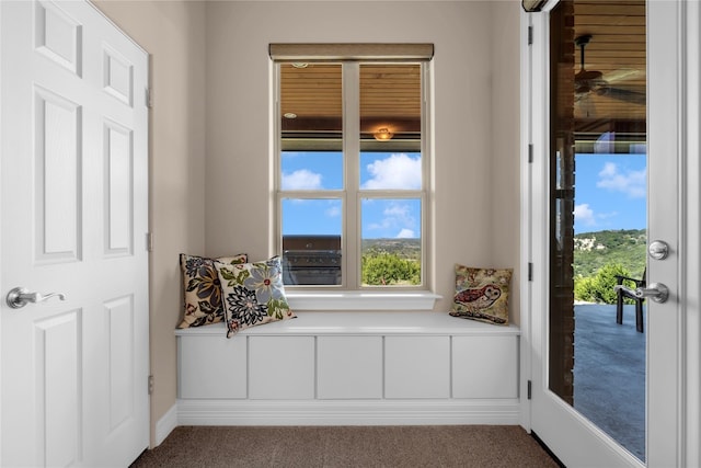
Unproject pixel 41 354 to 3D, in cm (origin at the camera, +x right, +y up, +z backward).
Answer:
(-101, -39, -138)

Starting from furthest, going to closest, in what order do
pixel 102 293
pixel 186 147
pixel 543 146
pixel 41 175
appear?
pixel 186 147, pixel 543 146, pixel 102 293, pixel 41 175

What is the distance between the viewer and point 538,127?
2156 mm

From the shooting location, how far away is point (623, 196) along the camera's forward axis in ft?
4.98

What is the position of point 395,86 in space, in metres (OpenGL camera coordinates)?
(0.32, 1.05, -3.01)

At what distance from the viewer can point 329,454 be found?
6.81ft

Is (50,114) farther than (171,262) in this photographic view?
No

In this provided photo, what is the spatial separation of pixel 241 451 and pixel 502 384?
56.8 inches

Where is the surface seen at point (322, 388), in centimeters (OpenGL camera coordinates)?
(-16, -86, -236)

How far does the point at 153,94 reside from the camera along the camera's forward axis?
2.12 m

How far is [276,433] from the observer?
2287mm

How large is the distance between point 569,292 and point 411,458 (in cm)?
109

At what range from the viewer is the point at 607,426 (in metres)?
1.62

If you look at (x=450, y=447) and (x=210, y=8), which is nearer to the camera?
(x=450, y=447)

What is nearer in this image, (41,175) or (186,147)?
(41,175)

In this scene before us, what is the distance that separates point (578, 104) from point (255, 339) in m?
1.98

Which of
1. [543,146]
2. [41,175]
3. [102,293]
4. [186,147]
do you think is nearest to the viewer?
[41,175]

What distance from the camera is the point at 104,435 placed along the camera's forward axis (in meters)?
1.73

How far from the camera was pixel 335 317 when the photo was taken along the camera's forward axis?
2.69 meters

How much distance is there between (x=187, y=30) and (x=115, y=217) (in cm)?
137

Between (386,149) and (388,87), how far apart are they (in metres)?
0.45

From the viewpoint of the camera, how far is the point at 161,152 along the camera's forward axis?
7.21ft

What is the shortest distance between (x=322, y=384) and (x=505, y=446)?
1.00 metres
